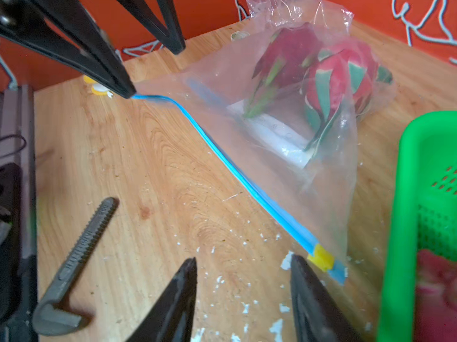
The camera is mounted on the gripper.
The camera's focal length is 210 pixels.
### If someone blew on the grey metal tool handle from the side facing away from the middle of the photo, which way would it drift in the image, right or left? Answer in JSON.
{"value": "right"}

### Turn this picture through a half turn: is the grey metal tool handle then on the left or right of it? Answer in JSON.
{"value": "right"}

